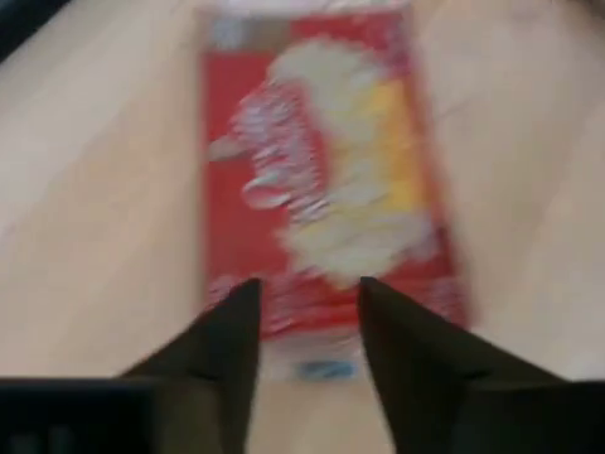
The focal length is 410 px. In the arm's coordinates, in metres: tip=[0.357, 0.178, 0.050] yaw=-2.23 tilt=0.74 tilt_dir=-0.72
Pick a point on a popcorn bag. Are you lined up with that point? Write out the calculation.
Popcorn bag: pixel (327, 178)
Spot straight below the gripper: (293, 329)
Offset right in the picture ≈ 0.015 m
Offset up in the picture ≈ 0.062 m
Picture right, in the arm's axes = (cos(yaw), sin(yaw)) = (cos(-2.23), sin(-2.23)) = (-0.612, -0.790)
Picture up, in the arm's axes = (-sin(yaw), cos(yaw)) = (0.790, -0.612)
Move = offset right * picture right + offset up * picture up = 0.015 * (-0.612, -0.790) + 0.062 * (0.790, -0.612) = (0.040, -0.050) m
Goal = tip + move = (0.357, 0.178) + (0.040, -0.050) = (0.397, 0.128) m
Length of the move = sqrt(0.040^2 + (-0.050)^2) = 0.064 m
Lined up (within 0.02 m)? 0.064 >= 0.02, so no
